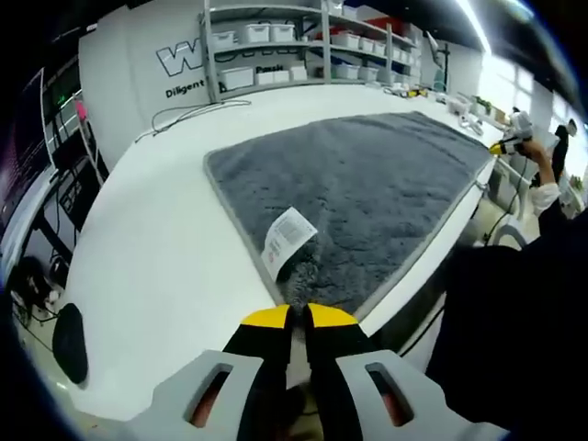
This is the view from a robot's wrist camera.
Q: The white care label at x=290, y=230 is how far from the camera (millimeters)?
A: 142
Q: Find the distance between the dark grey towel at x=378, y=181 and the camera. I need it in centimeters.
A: 22.5
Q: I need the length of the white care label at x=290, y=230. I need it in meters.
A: 0.047
